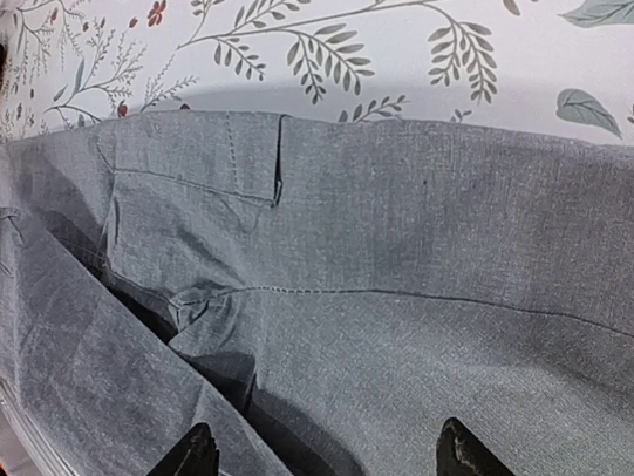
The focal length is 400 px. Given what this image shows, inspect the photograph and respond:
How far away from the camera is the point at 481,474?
2.56 inches

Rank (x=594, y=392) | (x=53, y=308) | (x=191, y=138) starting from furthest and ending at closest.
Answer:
(x=53, y=308) → (x=191, y=138) → (x=594, y=392)

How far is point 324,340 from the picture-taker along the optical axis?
5.41 inches

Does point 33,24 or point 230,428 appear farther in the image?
point 33,24

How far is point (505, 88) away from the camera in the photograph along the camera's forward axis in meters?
0.113

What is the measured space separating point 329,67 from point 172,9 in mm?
109

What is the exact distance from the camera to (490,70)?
11.4 cm

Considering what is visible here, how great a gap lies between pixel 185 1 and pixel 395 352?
19.4 cm

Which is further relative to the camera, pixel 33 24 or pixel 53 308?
pixel 33 24

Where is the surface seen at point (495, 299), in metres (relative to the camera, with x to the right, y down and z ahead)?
(0.052, 0.018, 0.107)

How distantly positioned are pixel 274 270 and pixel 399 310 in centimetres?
4.8

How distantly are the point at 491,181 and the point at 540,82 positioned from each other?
1.66 inches

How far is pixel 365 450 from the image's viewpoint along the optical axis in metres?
0.134

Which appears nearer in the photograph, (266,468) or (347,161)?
(347,161)

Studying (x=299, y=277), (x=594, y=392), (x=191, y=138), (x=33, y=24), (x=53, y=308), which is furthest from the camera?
(x=33, y=24)

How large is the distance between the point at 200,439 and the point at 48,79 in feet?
1.064

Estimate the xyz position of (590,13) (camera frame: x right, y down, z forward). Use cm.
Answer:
(8.8, -7.2, 9.4)

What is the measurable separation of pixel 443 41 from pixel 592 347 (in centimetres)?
10.8

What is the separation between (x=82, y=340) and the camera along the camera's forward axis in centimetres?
17.5

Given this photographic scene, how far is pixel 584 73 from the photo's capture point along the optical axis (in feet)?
0.324

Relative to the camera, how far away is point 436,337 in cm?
11.6

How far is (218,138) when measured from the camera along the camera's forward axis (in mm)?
150

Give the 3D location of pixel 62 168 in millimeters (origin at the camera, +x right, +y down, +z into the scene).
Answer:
(-181, -49, 243)
